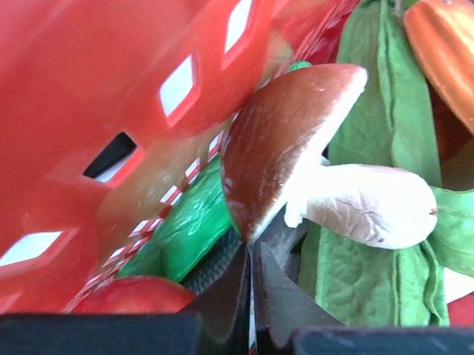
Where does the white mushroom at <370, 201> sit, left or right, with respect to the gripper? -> right
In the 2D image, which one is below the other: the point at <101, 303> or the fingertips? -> the point at <101, 303>
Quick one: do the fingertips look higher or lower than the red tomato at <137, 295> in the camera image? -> higher
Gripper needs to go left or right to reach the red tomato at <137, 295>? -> left
